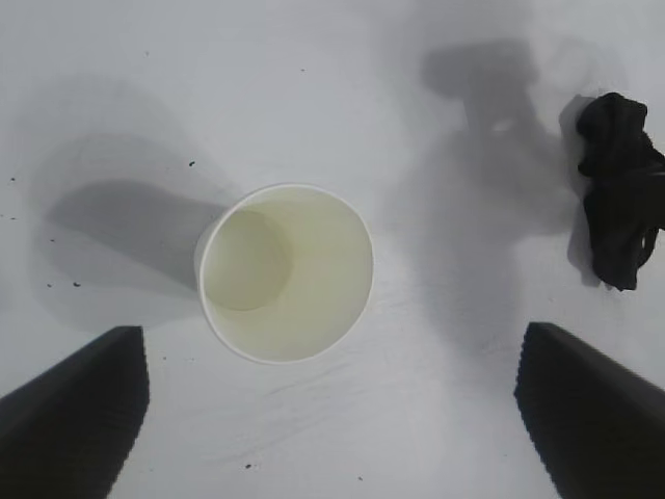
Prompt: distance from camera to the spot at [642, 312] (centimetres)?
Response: 41 centimetres.

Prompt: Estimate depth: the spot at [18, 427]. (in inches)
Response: 3 inches.

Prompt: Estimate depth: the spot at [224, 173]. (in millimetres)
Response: 271 millimetres.

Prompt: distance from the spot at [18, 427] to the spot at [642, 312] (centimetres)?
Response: 43 centimetres.

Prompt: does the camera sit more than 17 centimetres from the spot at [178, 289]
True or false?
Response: True.

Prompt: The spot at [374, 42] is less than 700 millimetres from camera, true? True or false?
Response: True.

